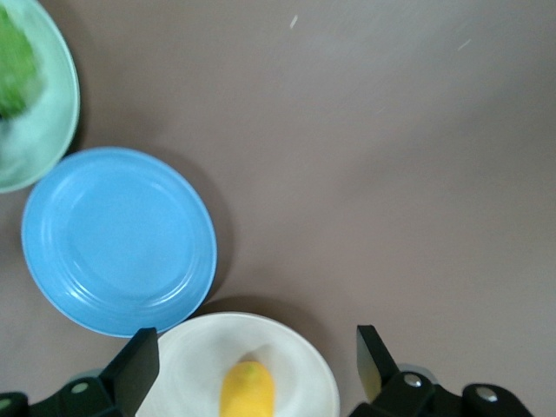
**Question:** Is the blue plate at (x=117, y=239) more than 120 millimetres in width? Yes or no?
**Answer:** Yes.

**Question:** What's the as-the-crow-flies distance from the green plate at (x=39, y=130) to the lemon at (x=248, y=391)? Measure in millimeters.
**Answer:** 324 millimetres.

